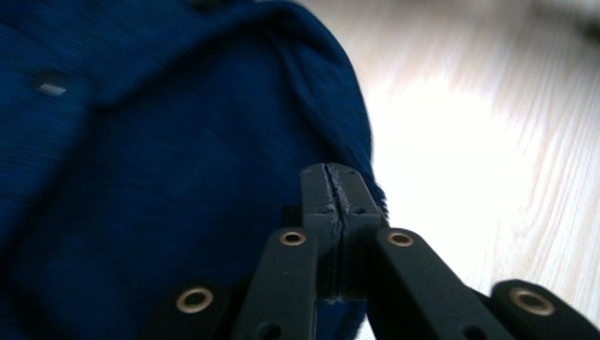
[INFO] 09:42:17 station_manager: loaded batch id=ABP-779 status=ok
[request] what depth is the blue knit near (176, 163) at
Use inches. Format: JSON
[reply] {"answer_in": 4.9}
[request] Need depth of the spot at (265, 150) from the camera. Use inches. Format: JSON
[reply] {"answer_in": 5.3}
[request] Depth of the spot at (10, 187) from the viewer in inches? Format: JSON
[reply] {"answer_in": 3.7}
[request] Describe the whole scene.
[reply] A dark blue piece of fabric with what look like buttons fills the left side of the view, lying on a pale surface with a wood-like grain. A black gripper reaches in from the bottom edge, and bright light glares off the surface on the right. The picture is rather blurry, especially toward the top.
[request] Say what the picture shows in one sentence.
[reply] A black gripper is over a dark blue cloth item that lies on a pale, wood-grained surface.
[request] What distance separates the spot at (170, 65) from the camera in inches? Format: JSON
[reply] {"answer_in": 5.3}
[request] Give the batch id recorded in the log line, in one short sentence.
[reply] The batch id is ABP-779.
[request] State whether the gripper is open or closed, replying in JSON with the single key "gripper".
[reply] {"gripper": "closed"}
